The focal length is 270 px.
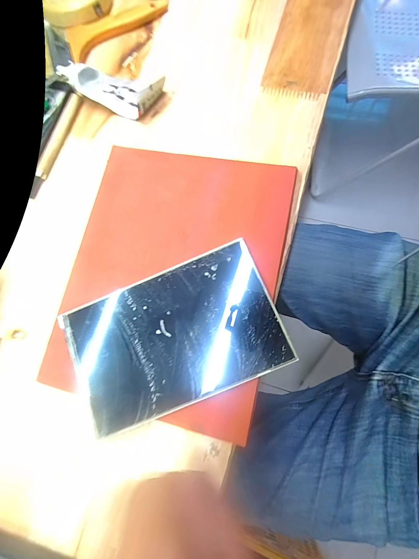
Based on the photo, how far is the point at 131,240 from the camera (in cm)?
26.3

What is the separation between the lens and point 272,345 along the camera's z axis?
0.224 metres

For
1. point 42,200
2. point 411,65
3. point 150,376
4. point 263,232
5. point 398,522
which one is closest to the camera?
point 150,376

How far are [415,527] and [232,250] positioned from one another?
400mm

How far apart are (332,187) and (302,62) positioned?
0.783m

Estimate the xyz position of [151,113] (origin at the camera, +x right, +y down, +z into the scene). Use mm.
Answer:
(-64, -183, 298)

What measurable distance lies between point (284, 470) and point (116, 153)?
44.4 centimetres

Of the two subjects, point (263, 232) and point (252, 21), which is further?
point (252, 21)

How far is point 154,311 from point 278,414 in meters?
0.299

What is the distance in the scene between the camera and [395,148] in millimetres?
1076

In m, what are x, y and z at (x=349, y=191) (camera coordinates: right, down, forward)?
(0.522, -0.329, 1.009)

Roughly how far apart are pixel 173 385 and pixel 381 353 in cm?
29.6

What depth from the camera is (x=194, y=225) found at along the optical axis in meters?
0.259

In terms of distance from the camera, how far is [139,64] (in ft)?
1.032

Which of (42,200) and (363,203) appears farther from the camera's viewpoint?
(363,203)

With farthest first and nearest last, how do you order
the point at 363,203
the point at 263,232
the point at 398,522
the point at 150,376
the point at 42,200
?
the point at 363,203 > the point at 398,522 > the point at 42,200 > the point at 263,232 > the point at 150,376

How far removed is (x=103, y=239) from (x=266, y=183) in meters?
0.167

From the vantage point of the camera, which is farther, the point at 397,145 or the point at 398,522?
the point at 397,145

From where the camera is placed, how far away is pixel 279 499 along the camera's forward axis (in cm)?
35.0

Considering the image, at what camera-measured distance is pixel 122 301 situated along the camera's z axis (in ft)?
0.807

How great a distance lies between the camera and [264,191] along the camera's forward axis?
260mm

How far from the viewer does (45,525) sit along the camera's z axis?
233 millimetres

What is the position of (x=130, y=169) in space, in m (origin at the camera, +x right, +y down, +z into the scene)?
(-0.082, -0.113, 0.281)
